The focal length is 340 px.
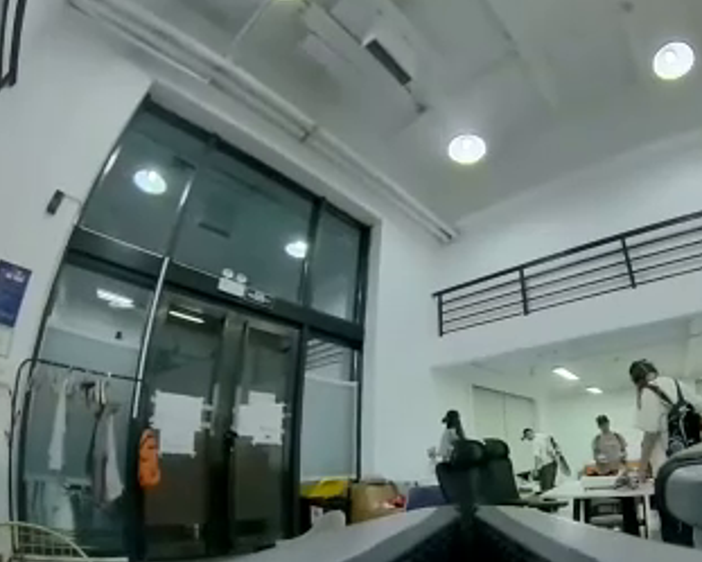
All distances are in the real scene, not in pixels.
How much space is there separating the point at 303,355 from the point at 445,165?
14.057 feet

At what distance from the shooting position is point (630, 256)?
352.2cm

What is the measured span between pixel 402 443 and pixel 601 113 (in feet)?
20.233

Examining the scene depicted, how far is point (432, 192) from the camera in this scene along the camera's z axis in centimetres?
644.5

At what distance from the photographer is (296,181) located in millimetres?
5176

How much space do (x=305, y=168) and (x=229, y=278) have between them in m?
1.914

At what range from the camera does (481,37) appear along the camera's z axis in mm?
4157

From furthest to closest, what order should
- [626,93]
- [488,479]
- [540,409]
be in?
[540,409] → [626,93] → [488,479]

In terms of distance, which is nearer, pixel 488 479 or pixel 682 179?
pixel 488 479

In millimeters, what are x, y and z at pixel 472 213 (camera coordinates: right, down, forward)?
(2186, -1322, 6096)

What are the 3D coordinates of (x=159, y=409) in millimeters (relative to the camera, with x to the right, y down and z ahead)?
(-1883, 1125, 3134)

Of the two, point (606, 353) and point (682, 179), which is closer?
point (682, 179)

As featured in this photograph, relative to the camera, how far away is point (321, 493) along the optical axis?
3666 mm

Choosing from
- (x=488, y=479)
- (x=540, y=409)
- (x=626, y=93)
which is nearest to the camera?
(x=488, y=479)

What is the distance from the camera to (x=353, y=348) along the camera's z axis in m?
4.985

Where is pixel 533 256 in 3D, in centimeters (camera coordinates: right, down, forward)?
(272.4, -46.1, 470.9)

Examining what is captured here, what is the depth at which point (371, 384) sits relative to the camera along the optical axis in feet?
14.828

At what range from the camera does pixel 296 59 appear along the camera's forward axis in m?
4.548

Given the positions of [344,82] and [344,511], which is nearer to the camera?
[344,511]

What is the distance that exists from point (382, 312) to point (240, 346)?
203.7 centimetres

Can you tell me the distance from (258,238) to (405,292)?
2.313 metres

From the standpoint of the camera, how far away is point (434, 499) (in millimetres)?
2011

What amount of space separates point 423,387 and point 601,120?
531.2 centimetres
